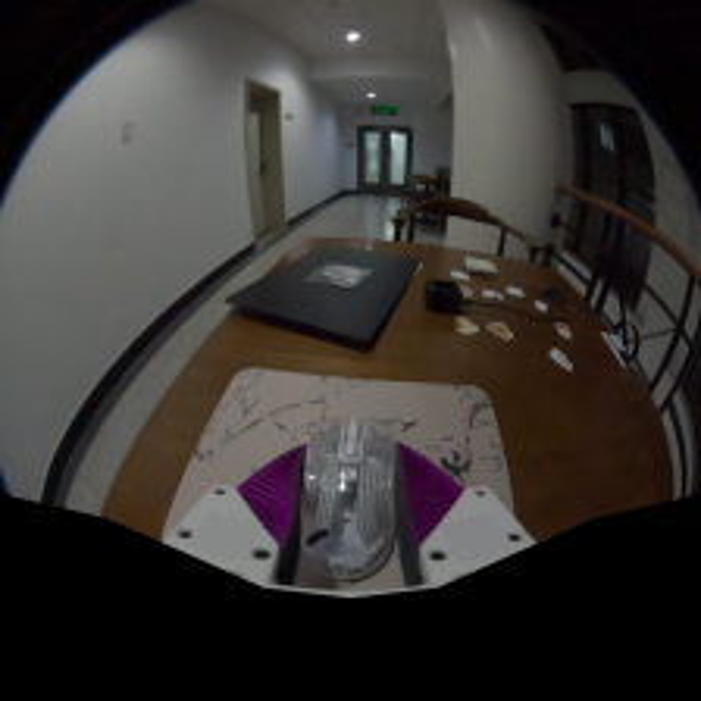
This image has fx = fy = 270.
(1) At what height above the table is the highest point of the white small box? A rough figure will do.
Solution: 2 centimetres
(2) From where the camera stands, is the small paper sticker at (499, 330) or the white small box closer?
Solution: the small paper sticker
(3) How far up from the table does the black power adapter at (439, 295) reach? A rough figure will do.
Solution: 3 centimetres
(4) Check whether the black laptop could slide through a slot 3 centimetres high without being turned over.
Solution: yep
